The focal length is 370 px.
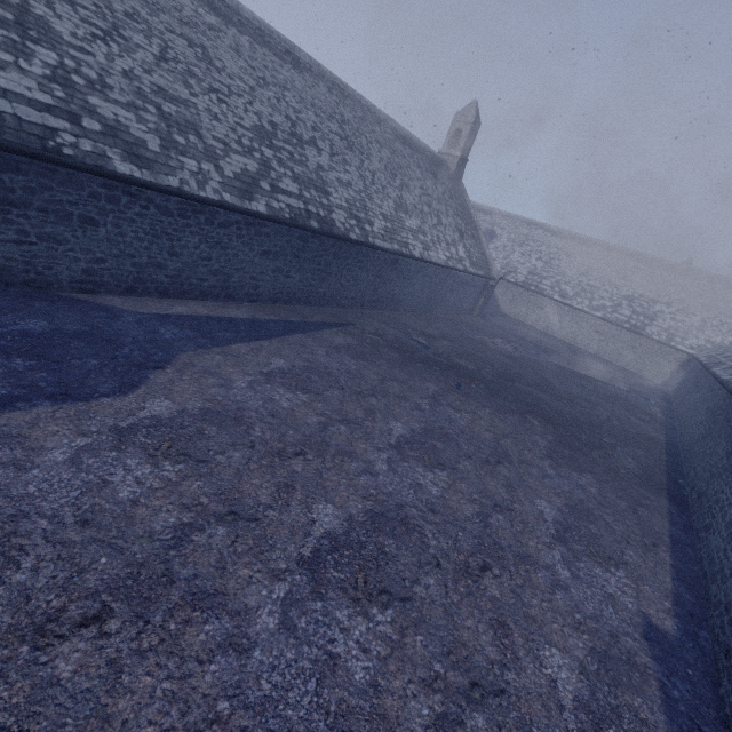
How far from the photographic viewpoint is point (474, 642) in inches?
168

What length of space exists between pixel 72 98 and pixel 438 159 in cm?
2225

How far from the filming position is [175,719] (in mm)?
2861

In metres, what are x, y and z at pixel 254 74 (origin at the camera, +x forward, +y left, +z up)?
(12.98, 3.95, 10.32)

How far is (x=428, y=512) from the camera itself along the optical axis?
19.7ft

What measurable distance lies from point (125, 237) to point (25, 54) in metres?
3.63

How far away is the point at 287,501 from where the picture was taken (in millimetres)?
5203

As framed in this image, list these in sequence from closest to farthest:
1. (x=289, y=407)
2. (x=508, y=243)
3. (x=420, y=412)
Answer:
(x=289, y=407)
(x=420, y=412)
(x=508, y=243)

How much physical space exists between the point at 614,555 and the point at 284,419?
259 inches

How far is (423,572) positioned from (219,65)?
15.2 m

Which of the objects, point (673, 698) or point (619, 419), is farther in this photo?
point (619, 419)

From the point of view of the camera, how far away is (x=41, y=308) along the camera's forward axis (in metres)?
7.57

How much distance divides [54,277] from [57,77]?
414cm

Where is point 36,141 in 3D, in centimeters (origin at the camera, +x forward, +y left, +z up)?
(698, 629, 428)

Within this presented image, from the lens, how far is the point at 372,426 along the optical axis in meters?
7.86

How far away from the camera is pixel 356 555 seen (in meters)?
4.79

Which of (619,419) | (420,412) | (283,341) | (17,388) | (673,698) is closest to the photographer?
(673,698)

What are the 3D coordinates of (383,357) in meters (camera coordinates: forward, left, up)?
(12.02, -0.58, 0.28)

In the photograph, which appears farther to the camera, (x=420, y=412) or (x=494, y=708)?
(x=420, y=412)

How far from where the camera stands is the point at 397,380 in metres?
10.7

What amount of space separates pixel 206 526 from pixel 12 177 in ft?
25.6

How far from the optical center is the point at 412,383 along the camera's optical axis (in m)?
10.8

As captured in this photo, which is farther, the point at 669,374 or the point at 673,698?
the point at 669,374
